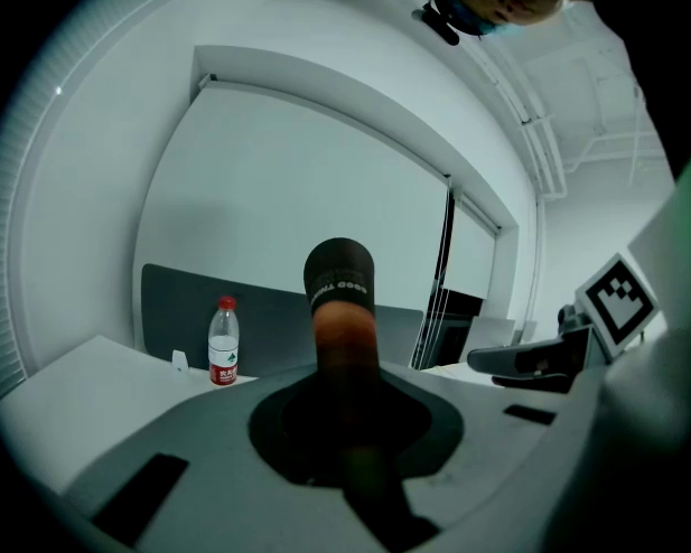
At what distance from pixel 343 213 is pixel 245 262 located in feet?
1.237

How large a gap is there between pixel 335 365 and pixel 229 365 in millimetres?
337

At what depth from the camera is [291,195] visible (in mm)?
522

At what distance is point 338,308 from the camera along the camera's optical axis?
0.322 ft

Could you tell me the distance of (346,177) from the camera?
58.5 cm

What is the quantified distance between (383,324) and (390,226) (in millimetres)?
409

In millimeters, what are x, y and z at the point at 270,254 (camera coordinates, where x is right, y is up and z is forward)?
(-244, 71, 519)

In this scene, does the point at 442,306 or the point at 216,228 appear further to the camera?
the point at 442,306

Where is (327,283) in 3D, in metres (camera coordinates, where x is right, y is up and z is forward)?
(-0.011, -0.005, 0.104)

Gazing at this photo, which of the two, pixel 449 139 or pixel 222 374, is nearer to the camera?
pixel 222 374

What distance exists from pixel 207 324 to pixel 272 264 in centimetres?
26.7

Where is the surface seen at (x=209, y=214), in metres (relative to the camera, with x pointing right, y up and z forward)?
(-0.431, 0.196, 0.433)

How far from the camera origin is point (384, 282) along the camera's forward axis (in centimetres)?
68.9

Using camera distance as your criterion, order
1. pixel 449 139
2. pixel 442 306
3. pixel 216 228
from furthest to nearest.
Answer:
pixel 442 306, pixel 449 139, pixel 216 228

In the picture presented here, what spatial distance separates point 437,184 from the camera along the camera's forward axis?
0.766 m

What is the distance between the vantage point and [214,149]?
1.322 feet

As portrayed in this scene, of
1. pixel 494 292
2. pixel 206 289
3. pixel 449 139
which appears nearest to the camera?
pixel 206 289

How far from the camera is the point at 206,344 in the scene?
0.317m

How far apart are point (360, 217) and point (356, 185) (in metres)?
0.131

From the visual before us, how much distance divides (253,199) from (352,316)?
21.97 inches

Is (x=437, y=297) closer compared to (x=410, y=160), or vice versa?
(x=410, y=160)

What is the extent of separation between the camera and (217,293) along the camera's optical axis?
318mm

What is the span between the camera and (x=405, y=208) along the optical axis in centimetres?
69.9
